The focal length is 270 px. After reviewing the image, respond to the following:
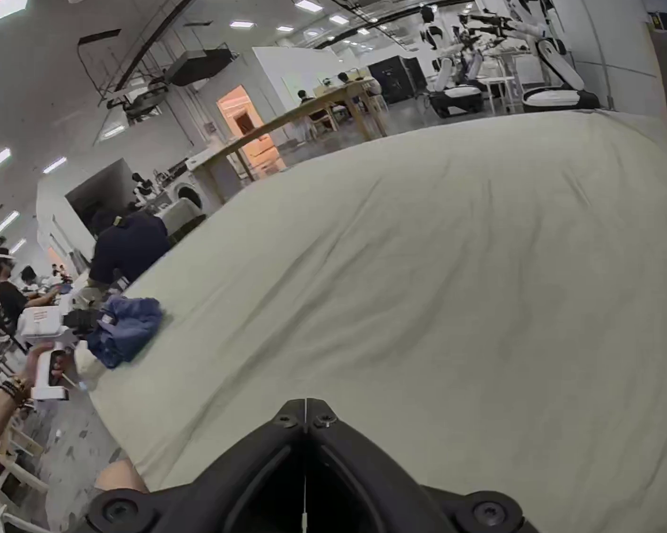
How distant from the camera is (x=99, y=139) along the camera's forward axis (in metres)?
4.70

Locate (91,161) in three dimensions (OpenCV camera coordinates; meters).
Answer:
(-6.015, -2.893, 4.608)

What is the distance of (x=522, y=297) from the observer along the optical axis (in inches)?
7.64

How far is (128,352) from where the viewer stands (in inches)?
14.39

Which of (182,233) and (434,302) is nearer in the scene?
(434,302)

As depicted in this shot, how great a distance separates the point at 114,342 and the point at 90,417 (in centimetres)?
153.9

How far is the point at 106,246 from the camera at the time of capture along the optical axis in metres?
1.10

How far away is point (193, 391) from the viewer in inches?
9.76

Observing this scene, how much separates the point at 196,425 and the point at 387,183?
20.24 inches

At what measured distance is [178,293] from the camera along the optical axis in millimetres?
512

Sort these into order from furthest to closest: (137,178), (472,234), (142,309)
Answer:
(137,178) > (142,309) > (472,234)

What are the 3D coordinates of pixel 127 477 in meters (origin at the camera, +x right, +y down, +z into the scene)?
(-0.223, 0.231, 0.169)

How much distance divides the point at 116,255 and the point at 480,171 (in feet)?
5.25

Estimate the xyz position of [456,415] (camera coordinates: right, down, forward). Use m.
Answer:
(0.082, 0.093, 0.144)

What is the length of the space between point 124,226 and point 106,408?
131.5cm

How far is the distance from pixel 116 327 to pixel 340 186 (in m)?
0.58

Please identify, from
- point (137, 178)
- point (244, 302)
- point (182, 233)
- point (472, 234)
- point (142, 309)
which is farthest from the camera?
point (137, 178)

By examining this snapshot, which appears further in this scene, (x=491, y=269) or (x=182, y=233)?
(x=182, y=233)

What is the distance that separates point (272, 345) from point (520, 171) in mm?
461

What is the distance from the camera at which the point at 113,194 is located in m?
5.43

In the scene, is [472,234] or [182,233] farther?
[182,233]

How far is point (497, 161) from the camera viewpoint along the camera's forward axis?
428 mm

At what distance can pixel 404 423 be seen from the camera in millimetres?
153
